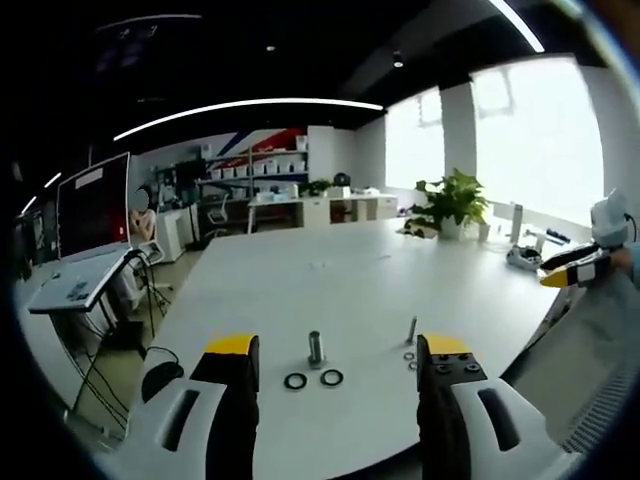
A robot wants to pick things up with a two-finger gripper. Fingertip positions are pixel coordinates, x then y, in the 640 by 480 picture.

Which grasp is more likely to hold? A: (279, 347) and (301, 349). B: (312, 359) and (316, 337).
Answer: B

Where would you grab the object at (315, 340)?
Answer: [[299, 345], [333, 349]]

